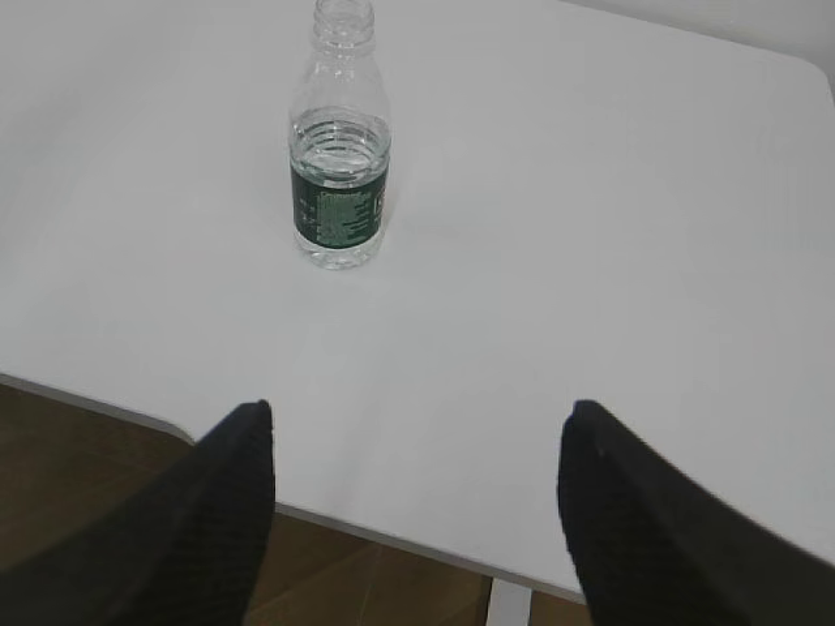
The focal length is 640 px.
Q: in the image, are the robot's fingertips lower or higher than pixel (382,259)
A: lower
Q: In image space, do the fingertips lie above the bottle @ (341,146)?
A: no
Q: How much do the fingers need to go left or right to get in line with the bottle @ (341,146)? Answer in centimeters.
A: left by 3.6
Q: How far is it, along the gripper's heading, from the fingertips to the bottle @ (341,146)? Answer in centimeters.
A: 26.0
